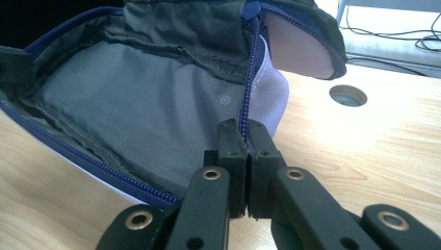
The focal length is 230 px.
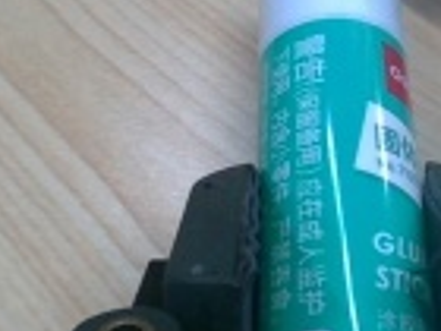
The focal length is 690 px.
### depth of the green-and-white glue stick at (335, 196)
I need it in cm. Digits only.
8.6

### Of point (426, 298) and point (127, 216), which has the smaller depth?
point (426, 298)

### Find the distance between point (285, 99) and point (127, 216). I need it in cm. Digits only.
3.9

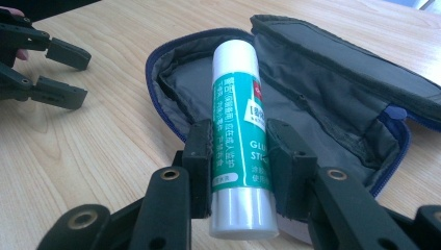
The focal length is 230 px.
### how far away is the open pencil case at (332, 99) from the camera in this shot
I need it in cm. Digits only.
19.8

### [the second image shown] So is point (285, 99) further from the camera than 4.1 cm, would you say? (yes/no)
yes

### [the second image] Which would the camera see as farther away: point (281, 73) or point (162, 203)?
point (162, 203)

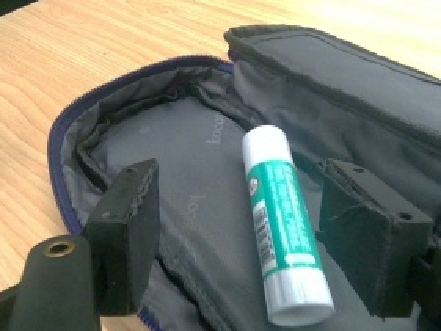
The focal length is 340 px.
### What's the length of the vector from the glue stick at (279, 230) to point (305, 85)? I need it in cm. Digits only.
9.7

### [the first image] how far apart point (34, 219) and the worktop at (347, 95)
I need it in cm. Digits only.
40.5

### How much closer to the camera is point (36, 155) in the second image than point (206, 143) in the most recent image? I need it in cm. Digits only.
8.2

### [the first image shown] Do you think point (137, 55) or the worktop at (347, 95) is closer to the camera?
point (137, 55)

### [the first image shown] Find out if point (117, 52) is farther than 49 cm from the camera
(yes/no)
no

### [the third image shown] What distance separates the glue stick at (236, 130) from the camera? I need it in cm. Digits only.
9.1

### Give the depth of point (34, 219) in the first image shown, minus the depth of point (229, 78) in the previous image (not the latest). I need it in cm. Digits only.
10.7

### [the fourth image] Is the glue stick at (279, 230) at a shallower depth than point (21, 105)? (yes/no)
yes

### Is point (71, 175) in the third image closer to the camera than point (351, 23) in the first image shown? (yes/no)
yes

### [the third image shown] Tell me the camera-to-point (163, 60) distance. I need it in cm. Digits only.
22.3

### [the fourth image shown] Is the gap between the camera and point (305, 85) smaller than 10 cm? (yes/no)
no

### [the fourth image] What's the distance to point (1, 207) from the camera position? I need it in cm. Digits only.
20.0

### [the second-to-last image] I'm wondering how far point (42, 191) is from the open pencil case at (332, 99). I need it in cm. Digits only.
24.8

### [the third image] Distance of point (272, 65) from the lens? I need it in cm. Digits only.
24.2

